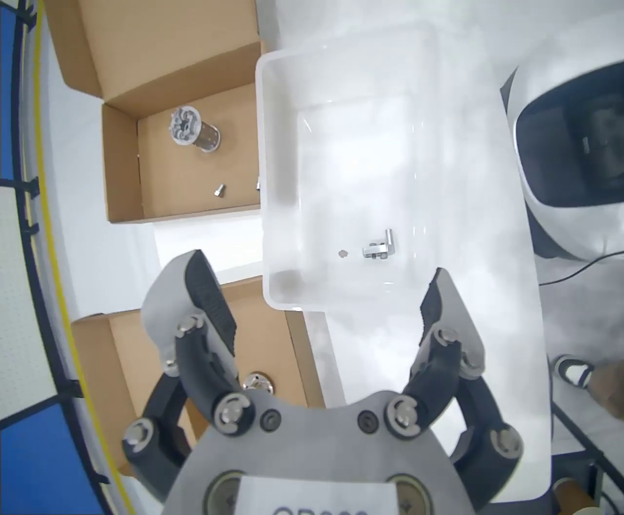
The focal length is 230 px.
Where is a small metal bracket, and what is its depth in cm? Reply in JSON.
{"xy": [382, 249], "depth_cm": 32.7}
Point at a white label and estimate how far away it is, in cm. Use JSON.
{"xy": [261, 496], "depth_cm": 4.7}
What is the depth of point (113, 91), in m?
0.352
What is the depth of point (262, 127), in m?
0.282
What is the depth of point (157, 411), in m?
0.072
